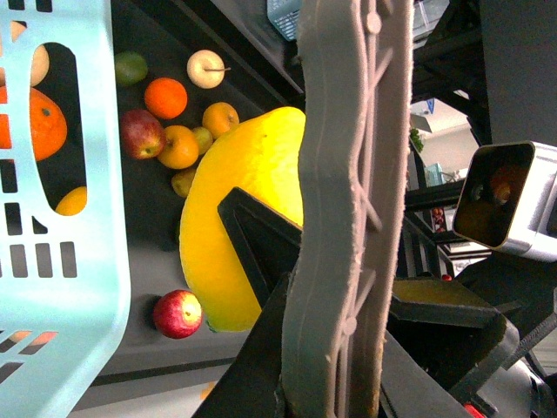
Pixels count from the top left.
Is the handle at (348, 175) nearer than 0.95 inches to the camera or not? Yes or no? no
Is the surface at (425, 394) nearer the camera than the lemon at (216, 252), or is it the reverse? surface at (425, 394)
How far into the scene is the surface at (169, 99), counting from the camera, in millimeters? 628
